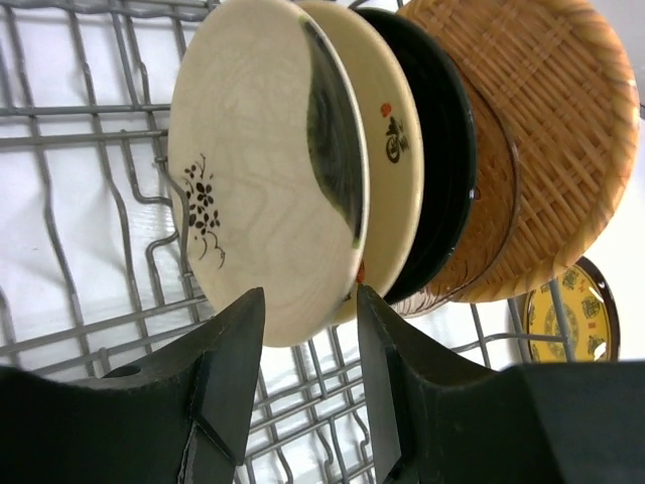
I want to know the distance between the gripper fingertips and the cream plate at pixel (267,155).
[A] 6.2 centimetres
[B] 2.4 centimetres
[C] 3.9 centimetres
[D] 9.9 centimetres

A

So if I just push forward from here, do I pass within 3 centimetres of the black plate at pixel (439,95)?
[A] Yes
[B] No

B

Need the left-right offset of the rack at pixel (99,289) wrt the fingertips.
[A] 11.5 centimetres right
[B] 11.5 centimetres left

B

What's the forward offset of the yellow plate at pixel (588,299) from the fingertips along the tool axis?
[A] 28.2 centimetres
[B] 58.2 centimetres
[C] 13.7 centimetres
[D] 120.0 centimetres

C

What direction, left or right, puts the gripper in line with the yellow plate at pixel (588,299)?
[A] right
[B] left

A

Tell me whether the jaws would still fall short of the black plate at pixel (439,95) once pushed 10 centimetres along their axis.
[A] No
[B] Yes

A

